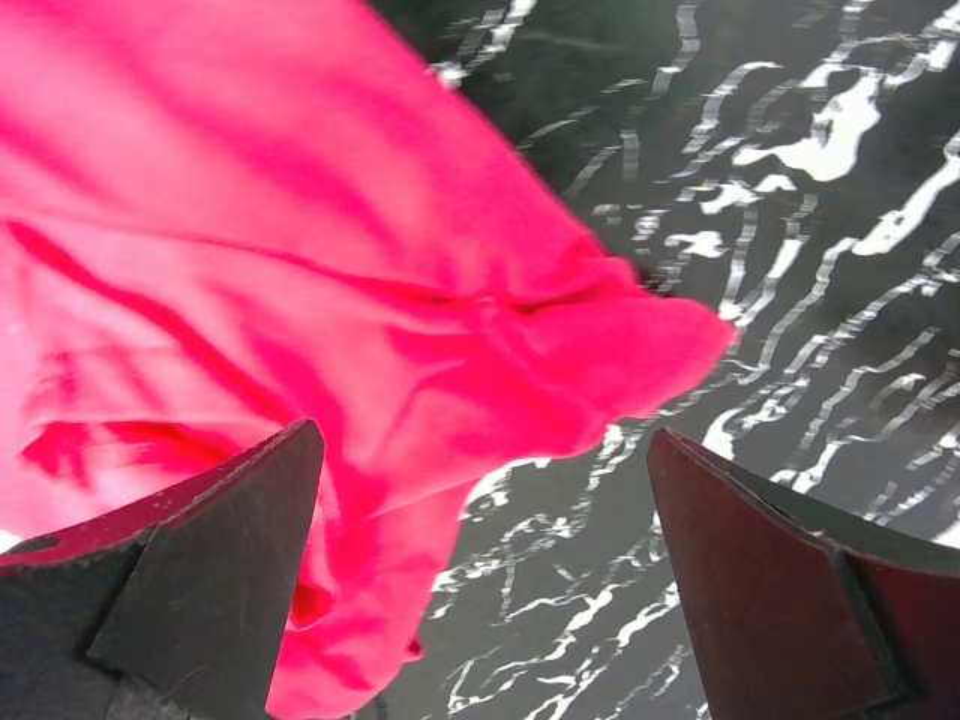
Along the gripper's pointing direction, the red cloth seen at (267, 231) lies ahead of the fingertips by 65 mm.
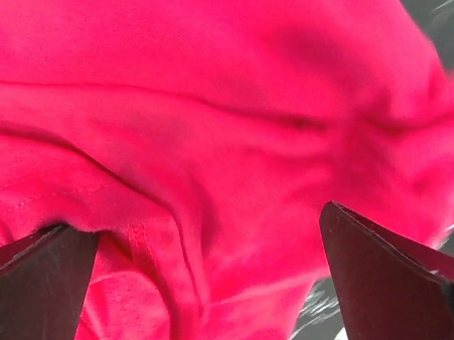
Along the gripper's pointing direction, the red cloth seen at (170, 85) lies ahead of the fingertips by 29 mm.
